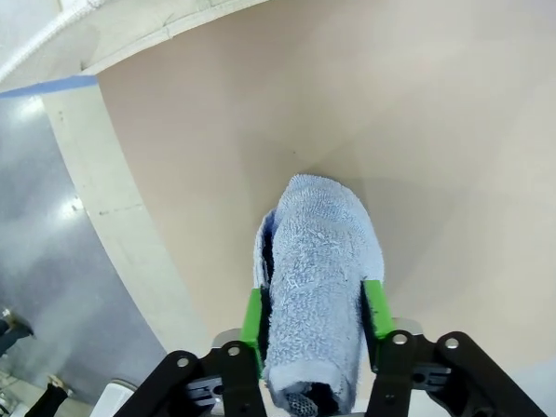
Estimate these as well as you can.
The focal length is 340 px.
(1) Distance from camera to the surface at <58, 217>: does it exceed 700 millimetres? Answer yes or no.
Solution: Yes
(2) Tell me the distance from the viewpoint to the surface at <254, 189>. Give it in millimetres. Roughly is fine. Say it as you would aloud.
Solution: Two hundred seventy-one millimetres
(3) Is the camera closer to the surface at <250, 262> than to the surface at <467, 99>? Answer yes or no.
Solution: No
(4) If I'm looking through this camera, how far away is the surface at <103, 346>, in millimetres? Roughly is fine. Say it as you would aloud.
Solution: Two thousand sixteen millimetres
